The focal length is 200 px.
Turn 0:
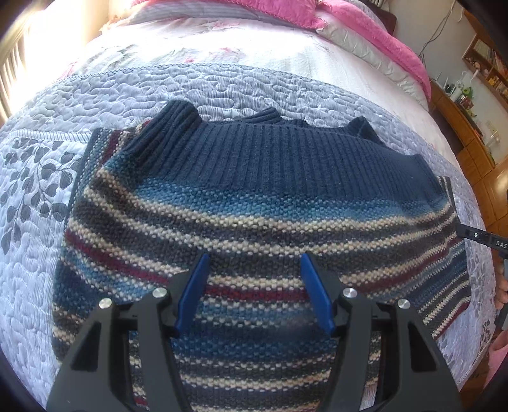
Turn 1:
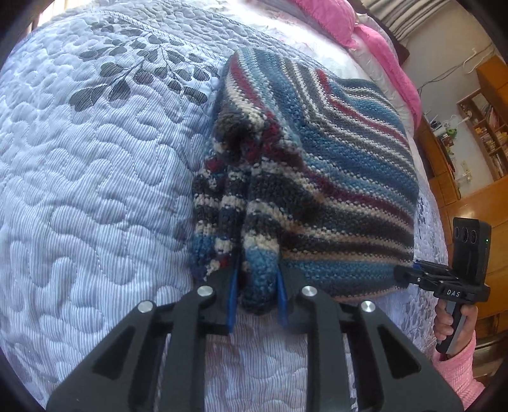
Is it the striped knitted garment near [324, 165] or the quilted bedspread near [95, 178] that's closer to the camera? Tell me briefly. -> the quilted bedspread
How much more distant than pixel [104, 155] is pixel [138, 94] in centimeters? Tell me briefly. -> 2.3 cm behind.
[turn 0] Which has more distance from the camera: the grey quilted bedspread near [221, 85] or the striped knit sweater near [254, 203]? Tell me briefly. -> Farther: the grey quilted bedspread
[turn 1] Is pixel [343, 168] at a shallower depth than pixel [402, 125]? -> Yes
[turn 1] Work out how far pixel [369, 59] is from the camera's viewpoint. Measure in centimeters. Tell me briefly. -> Looks like 56.2 cm.
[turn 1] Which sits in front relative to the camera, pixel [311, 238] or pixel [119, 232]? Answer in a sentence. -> Pixel [119, 232] is closer.
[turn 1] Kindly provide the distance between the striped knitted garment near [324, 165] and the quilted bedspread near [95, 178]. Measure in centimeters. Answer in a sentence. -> They're about 15.2 cm apart.
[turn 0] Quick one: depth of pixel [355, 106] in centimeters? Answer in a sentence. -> It's about 26.5 cm away.
